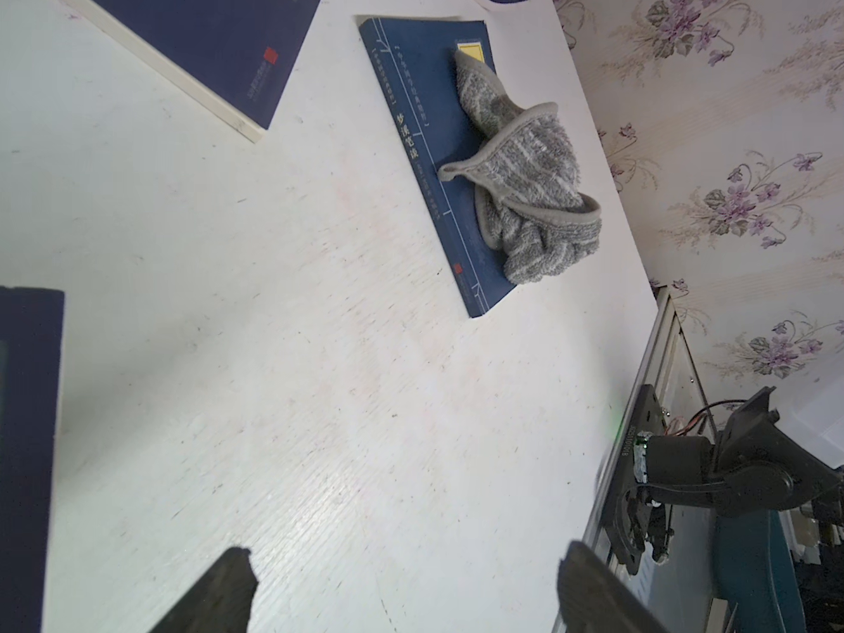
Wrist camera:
> Suppose the grey fluffy cloth at pixel (541, 222) doesn't move. Would the book at pixel (211, 13) have to travel farther from the camera or closer to the camera to reach it? Answer in JSON.
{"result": "farther"}
> The book at pixel (211, 13) is the goal: which vertical direction on screen gets the grey fluffy cloth at pixel (541, 222) there? Answer in JSON.
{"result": "up"}
> if the gripper stays where it is, does the grey fluffy cloth at pixel (541, 222) have to go left to line up with it? Answer in JSON.
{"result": true}
> The grey fluffy cloth at pixel (541, 222) is where the book at pixel (211, 13) has to end up. Which way does it move, left or right? Answer in JSON.
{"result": "right"}
